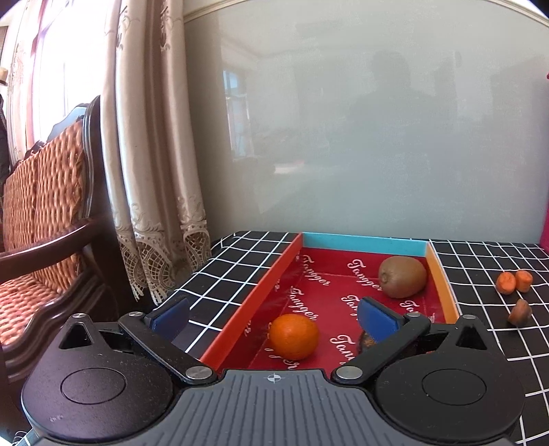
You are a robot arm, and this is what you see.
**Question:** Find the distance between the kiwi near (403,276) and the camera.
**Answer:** about 0.251 meters

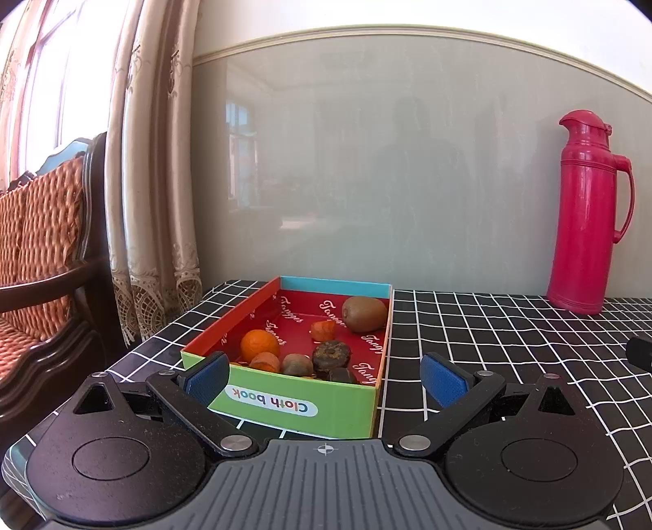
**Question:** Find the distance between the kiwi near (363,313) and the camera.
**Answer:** about 0.384 meters

